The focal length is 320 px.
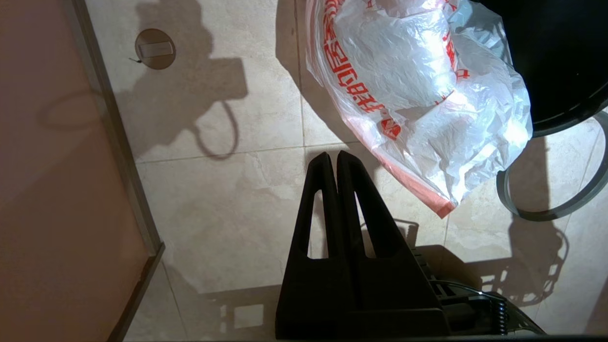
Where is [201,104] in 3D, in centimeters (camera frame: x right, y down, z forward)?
(-17.6, -11.4, 54.2)

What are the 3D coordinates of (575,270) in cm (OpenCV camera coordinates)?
(70.2, 25.6, 80.2)

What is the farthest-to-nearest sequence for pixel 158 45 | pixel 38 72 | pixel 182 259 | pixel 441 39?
pixel 182 259 > pixel 158 45 > pixel 38 72 > pixel 441 39

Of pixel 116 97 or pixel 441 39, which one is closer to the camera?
pixel 441 39

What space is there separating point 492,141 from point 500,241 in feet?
1.828

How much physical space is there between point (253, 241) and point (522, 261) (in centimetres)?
66.0

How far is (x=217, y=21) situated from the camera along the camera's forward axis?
489mm

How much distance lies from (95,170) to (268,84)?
295 millimetres

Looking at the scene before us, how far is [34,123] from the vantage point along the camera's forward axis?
13.87 inches

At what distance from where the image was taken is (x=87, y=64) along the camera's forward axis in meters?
0.457

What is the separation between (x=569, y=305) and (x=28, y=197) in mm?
1201

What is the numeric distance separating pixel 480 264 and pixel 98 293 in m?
0.786

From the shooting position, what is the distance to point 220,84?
1.742 ft

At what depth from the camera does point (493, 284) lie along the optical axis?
0.789m

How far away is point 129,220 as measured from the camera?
0.546 m

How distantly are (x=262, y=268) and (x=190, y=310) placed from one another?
19.8 cm

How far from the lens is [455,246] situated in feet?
2.381

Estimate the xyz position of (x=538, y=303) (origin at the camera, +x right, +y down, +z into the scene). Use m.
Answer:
(0.632, 0.358, 0.836)

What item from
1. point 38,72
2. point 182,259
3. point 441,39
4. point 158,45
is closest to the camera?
point 441,39

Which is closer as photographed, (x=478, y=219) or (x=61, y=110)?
(x=61, y=110)

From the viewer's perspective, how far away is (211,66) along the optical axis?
0.517m

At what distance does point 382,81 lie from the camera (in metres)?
0.296
